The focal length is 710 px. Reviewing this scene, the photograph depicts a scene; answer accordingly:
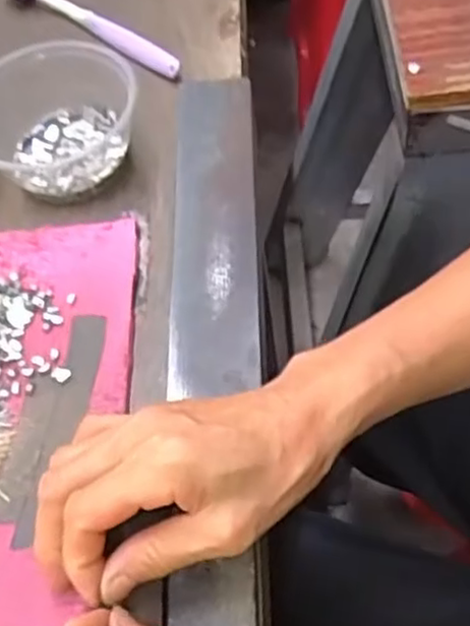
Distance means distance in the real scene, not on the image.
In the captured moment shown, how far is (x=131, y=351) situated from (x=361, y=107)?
0.61 m

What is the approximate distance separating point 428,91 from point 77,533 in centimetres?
40.2

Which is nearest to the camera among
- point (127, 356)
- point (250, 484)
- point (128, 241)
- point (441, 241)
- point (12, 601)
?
point (250, 484)

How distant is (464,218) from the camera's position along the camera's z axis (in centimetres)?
63.7

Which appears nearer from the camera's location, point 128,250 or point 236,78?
point 128,250

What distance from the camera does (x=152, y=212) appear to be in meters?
0.44

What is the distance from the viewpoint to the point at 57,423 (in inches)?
14.23

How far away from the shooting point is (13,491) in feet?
1.14

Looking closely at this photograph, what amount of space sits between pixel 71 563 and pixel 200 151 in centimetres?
26.7

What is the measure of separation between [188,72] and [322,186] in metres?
0.56

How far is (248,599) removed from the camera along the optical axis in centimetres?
31.8

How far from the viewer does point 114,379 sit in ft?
1.22

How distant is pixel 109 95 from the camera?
1.502 ft

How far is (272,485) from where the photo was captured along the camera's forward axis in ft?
0.94

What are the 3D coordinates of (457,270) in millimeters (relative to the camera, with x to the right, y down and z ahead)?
(109, -21, 345)

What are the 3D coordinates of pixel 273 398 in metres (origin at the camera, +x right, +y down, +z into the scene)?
(0.017, 0.037, 0.306)

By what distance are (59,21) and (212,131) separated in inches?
7.33

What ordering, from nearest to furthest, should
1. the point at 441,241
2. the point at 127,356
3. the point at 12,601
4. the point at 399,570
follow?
1. the point at 12,601
2. the point at 127,356
3. the point at 399,570
4. the point at 441,241

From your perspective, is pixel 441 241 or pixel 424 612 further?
pixel 441 241

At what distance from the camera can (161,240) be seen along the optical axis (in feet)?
1.40

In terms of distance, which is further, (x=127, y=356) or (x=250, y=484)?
(x=127, y=356)

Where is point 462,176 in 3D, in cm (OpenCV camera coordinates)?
(19.2, -11.6, 59.4)

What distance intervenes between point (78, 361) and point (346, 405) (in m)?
0.15
